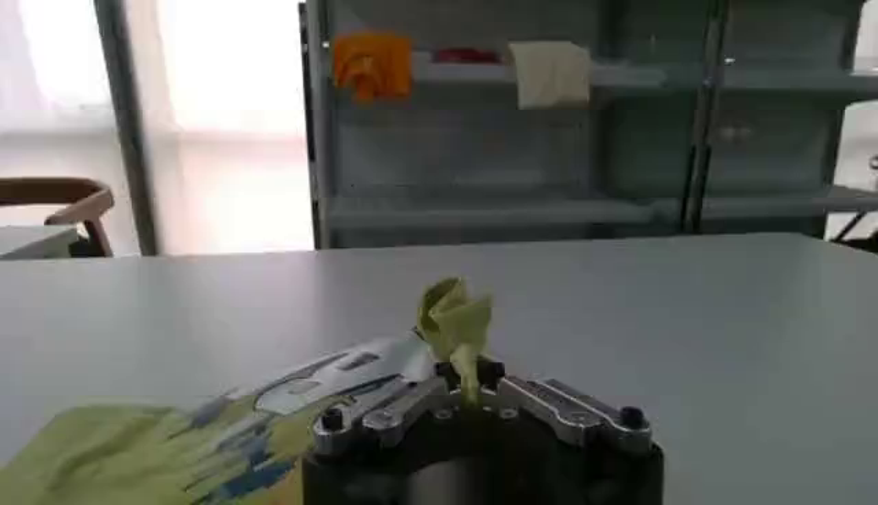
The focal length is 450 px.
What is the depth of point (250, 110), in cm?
157.2
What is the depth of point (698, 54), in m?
1.108
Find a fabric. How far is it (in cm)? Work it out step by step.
Location: (553, 63)
Opposite edges: (550, 41), (550, 106)
Apparent size = 106 - 41 = 65 px
Physical size ≈ 15.4 cm
Depth = focal length × physical size / apparent size = 450 × 15.4 / 65 = 106.6 cm
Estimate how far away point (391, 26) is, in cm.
139.8
